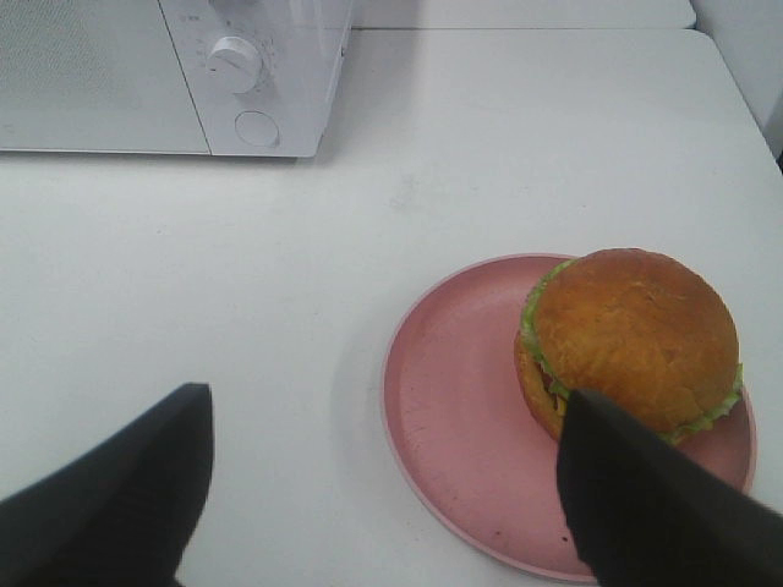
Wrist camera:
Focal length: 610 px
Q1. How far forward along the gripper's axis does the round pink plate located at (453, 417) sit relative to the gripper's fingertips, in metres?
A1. About 0.217 metres.

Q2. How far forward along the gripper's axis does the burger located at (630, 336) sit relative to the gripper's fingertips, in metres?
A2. About 0.160 metres.

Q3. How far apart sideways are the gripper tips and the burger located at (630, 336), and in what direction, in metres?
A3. Roughly 0.118 metres right for the burger located at (630, 336).

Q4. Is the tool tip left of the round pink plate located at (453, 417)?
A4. Yep.

